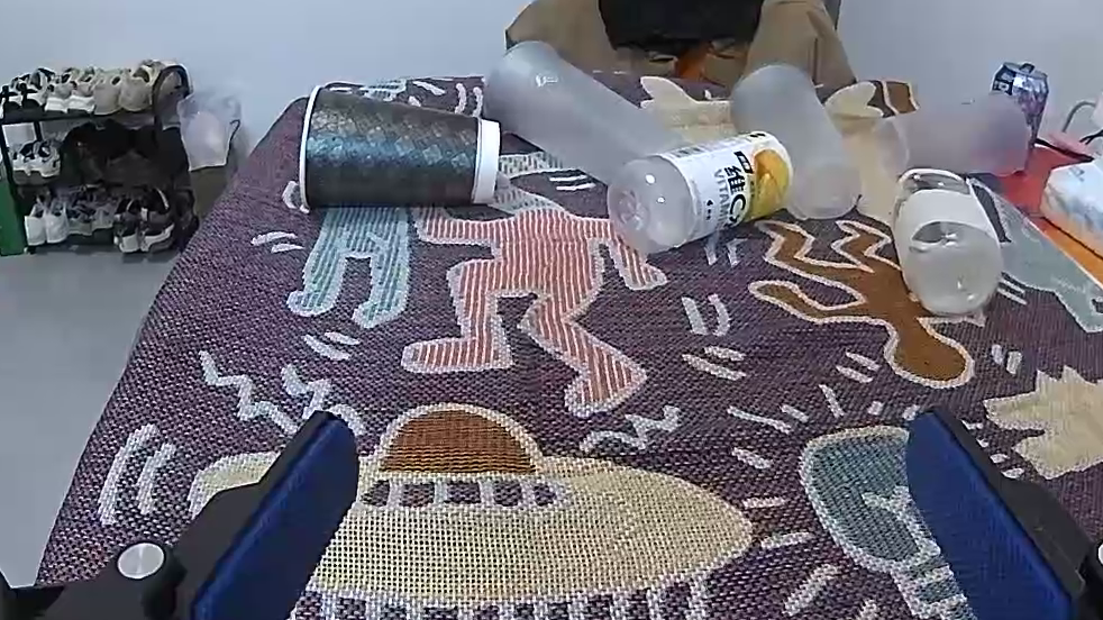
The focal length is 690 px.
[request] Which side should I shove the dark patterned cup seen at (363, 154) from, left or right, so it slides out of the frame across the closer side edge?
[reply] Right.
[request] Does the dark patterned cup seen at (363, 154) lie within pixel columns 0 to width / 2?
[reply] Yes.
